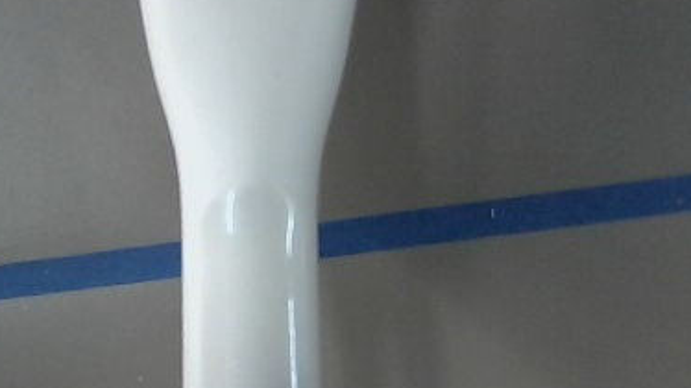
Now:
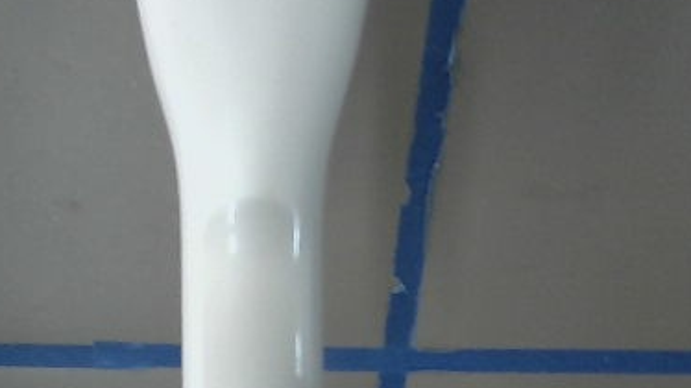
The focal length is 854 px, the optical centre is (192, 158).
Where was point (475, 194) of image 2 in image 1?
hidden
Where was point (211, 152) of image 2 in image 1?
moved
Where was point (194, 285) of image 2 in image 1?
moved
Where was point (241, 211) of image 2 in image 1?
moved
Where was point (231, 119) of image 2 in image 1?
moved
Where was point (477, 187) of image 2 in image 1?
out of view
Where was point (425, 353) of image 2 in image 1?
hidden
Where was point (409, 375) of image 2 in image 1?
hidden
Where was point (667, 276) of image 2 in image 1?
[532, 76]
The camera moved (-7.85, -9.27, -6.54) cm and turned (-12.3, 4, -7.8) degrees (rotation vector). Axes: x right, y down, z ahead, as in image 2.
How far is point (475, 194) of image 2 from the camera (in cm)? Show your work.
Match in image 1: hidden, so can't triangulate
Depth by eye ~ 26.4 cm
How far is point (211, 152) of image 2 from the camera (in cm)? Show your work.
Match in image 1: it moved, so can't triangulate
Depth by eye ~ 14.5 cm
